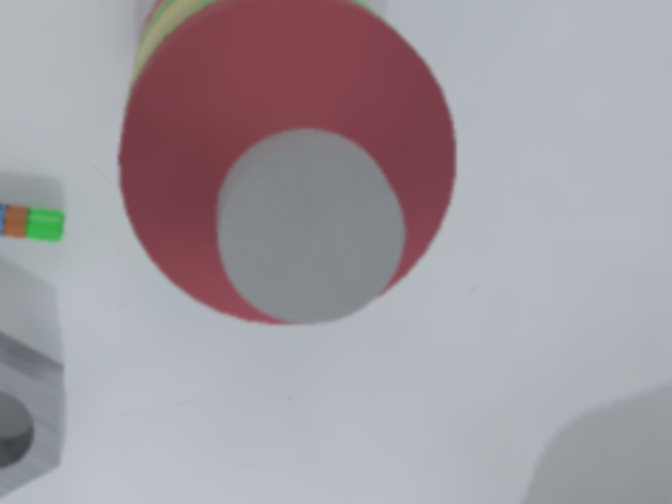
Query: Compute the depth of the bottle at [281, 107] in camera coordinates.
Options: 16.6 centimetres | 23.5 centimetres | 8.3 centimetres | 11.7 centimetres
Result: 23.5 centimetres
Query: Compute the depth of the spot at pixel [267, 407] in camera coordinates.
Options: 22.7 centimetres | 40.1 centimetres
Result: 40.1 centimetres
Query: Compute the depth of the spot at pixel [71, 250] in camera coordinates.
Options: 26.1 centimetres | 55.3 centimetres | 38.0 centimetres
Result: 38.0 centimetres
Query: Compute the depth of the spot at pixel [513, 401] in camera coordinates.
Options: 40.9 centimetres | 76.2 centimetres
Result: 40.9 centimetres
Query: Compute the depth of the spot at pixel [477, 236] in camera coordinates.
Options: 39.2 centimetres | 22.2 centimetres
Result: 39.2 centimetres
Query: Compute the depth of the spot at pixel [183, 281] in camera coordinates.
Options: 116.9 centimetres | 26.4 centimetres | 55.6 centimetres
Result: 26.4 centimetres
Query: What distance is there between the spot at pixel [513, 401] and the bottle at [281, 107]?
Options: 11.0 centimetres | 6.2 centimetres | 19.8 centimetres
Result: 19.8 centimetres
